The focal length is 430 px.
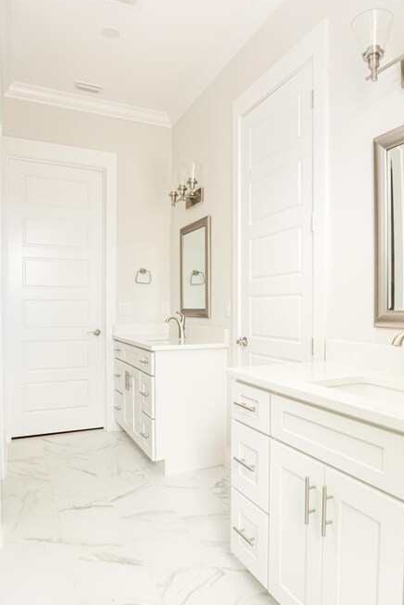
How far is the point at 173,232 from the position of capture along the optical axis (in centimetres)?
411

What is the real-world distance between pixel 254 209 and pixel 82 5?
1549 mm

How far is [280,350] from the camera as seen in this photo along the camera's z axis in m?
2.37

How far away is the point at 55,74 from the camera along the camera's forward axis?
348 centimetres

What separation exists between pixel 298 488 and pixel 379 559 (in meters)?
0.36

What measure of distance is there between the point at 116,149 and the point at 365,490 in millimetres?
3678

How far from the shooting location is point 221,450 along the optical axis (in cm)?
299

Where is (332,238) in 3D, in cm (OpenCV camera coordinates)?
(61, -30, 199)

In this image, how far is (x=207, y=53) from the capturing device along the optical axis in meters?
3.12

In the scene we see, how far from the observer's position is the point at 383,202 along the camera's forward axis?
168cm

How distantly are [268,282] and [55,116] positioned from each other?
8.31 feet

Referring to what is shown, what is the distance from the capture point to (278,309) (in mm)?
2399

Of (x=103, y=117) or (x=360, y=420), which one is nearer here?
(x=360, y=420)

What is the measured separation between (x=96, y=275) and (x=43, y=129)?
4.15ft

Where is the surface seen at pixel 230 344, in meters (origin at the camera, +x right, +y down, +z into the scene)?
(0.20, 0.29, 2.95)

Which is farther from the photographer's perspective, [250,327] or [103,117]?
[103,117]

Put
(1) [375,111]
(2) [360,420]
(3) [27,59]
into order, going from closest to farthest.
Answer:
1. (2) [360,420]
2. (1) [375,111]
3. (3) [27,59]

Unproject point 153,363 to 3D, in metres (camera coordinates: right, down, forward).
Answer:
(-0.31, 0.40, 2.80)

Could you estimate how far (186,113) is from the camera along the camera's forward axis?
383cm

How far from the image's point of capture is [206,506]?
234 centimetres

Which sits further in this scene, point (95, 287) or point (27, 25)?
point (95, 287)

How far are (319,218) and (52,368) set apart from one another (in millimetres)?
2711

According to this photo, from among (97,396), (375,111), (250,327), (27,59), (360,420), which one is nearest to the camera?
(360,420)
